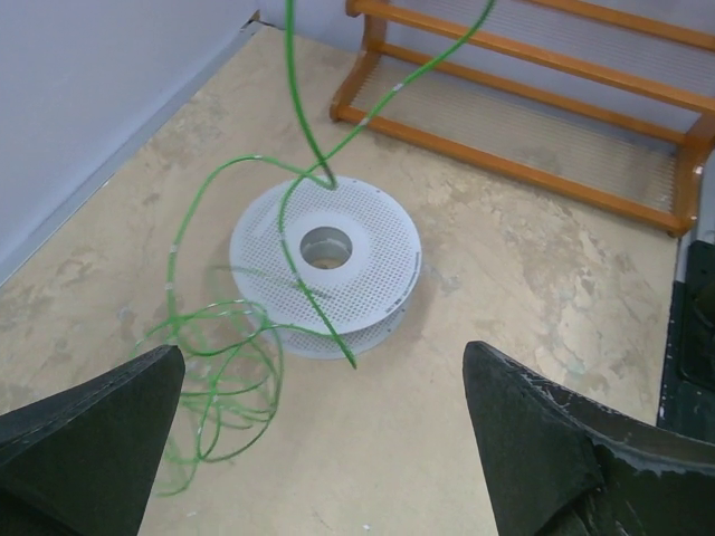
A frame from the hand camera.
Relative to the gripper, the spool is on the right.
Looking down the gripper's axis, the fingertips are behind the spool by 29.2cm.
